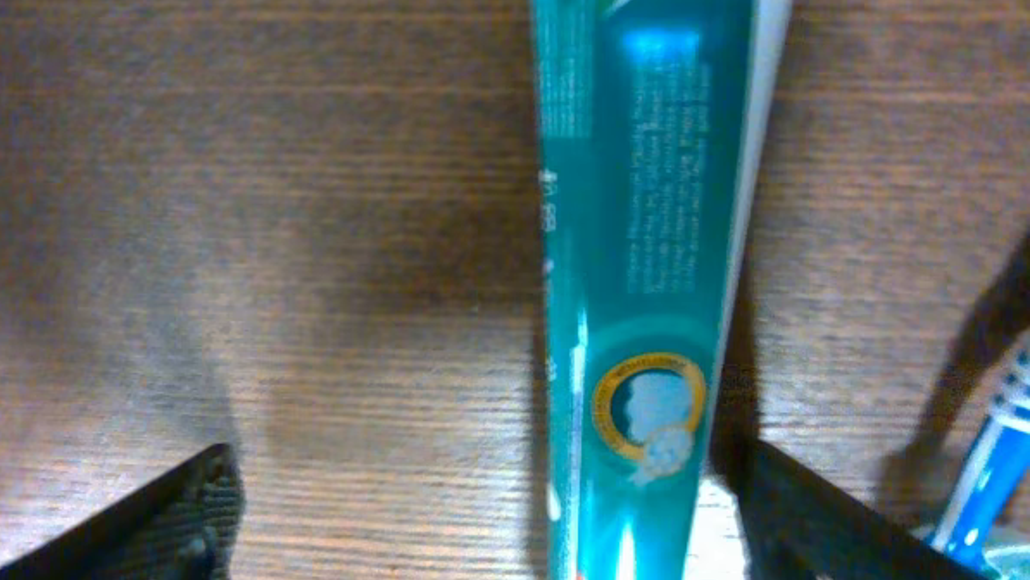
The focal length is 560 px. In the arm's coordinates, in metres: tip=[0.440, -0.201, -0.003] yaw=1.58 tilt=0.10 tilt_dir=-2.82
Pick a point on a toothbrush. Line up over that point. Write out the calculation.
Toothbrush: at (998, 461)
Where the gripper would land: (472, 460)
Gap right in the picture ~ 0.078 m
Gap up in the picture ~ 0.010 m
Picture right, in the arm's axes = (cos(yaw), sin(yaw)) = (cos(1.58), sin(1.58)) = (-0.009, 1.000)
Picture up, in the arm's axes = (-sin(yaw), cos(yaw)) = (-1.000, -0.009)
Move = gap right * picture right + gap up * picture up = 0.078 * (-0.009, 1.000) + 0.010 * (-1.000, -0.009) = (-0.011, 0.078) m
Goal = tip + move = (0.440, -0.201) + (-0.011, 0.078) = (0.429, -0.123) m
Length of the move = sqrt((-0.011)**2 + 0.078**2) = 0.079 m
Lined up before moving (within 0.02 m)? 0.079 >= 0.02, so no
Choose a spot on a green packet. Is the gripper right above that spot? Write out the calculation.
Green packet: at (659, 31)
Where the gripper would land: (472, 460)
Gap right in the picture ~ 0.022 m
Gap up in the picture ~ 0.069 m
Picture right, in the arm's axes = (cos(yaw), sin(yaw)) = (cos(1.58), sin(1.58)) = (-0.009, 1.000)
Picture up, in the arm's axes = (-sin(yaw), cos(yaw)) = (-1.000, -0.009)
Move = gap right * picture right + gap up * picture up = 0.022 * (-0.009, 1.000) + 0.069 * (-1.000, -0.009) = (-0.069, 0.021) m
Goal = tip + move = (0.440, -0.201) + (-0.069, 0.021) = (0.371, -0.180) m
Length of the move = sqrt((-0.069)**2 + 0.021**2) = 0.072 m
Lined up (within 0.02 m)? 0.072 >= 0.02, so no
